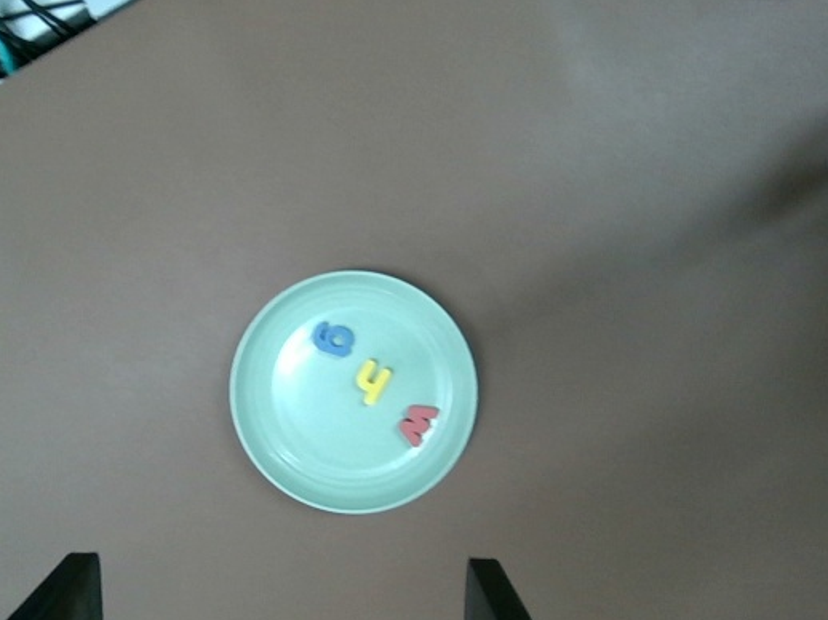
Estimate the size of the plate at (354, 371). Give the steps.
Physical size ≈ 20.0 cm
Edge pixels: (230, 391), (477, 391)
Size in pixels = 477 - 230 = 247 px
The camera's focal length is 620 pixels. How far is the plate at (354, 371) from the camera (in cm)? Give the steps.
Depth = focal length × physical size / size in pixels = 620 × 20.0 / 247 = 50.2 cm
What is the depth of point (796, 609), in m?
0.523
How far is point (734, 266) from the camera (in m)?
0.498
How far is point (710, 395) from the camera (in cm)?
51.0
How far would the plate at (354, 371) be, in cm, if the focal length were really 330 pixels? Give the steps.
Depth = focal length × physical size / size in pixels = 330 × 20.0 / 247 = 26.7 cm
